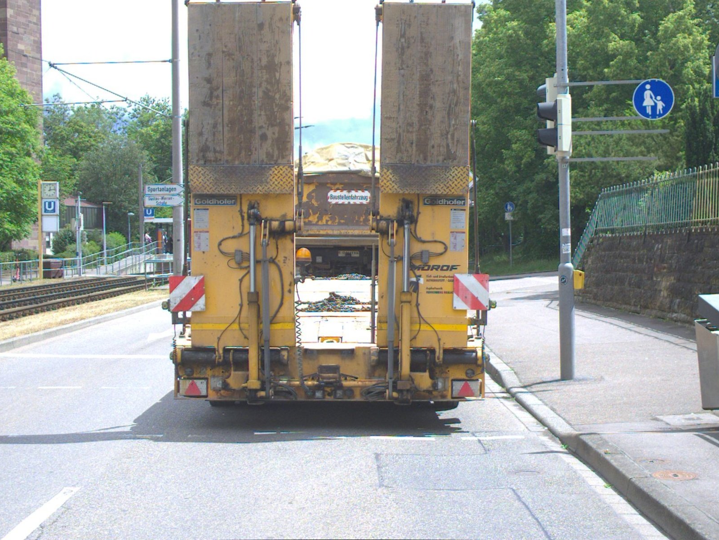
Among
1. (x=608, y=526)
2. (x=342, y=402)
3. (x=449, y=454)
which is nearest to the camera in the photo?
(x=608, y=526)

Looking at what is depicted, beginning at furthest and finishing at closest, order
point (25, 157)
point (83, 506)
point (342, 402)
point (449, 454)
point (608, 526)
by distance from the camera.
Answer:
point (25, 157), point (342, 402), point (449, 454), point (83, 506), point (608, 526)

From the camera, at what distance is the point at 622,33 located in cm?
5635

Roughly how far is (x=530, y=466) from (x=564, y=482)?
0.99m

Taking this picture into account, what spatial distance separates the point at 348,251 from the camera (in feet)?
77.6

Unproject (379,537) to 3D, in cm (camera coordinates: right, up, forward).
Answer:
(10, -139, 808)

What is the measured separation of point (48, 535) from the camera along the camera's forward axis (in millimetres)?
8101

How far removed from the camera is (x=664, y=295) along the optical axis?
26.1m

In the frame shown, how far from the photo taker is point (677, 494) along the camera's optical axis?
873 cm

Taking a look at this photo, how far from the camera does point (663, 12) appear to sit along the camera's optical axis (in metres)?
58.1

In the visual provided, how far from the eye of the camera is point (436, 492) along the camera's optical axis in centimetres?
962

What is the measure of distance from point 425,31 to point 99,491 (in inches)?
177

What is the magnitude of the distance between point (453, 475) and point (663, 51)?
4688cm

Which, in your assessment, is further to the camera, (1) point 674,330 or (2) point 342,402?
(1) point 674,330

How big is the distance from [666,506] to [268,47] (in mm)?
5021

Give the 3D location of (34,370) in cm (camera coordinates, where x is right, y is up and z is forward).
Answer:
(-389, -120, 1839)

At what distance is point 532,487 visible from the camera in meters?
9.79

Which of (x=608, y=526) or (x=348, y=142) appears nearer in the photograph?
(x=608, y=526)

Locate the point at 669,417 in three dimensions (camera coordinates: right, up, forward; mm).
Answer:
(2603, -1225, 12947)

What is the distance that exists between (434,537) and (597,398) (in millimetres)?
6793

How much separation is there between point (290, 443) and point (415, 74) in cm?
298

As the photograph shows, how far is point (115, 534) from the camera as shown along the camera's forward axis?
8131mm

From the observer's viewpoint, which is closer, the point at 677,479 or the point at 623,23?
the point at 677,479
